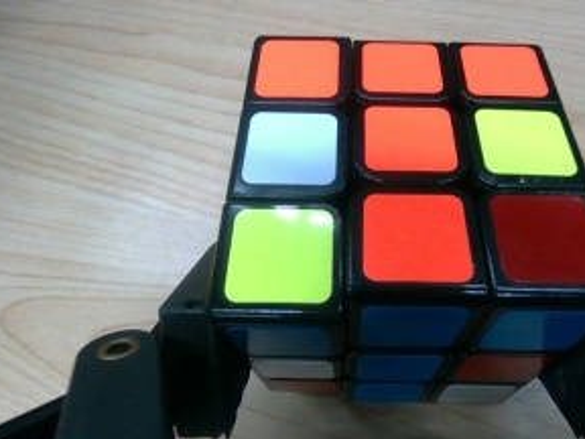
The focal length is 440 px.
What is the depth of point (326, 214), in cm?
6.3
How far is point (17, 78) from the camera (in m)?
0.180
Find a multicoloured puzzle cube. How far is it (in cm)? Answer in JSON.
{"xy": [419, 269], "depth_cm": 5.7}
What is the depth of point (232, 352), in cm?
6.9
